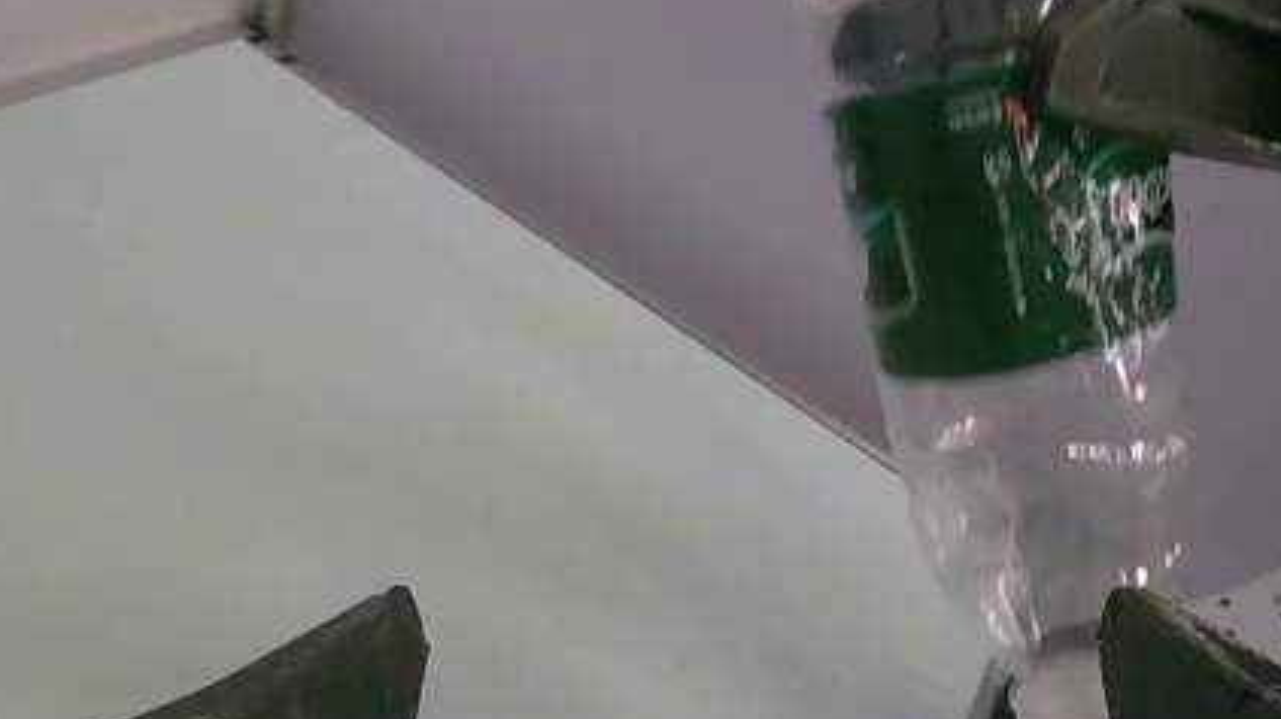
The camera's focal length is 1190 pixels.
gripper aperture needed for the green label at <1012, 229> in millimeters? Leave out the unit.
59

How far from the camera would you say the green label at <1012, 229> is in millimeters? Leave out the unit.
212

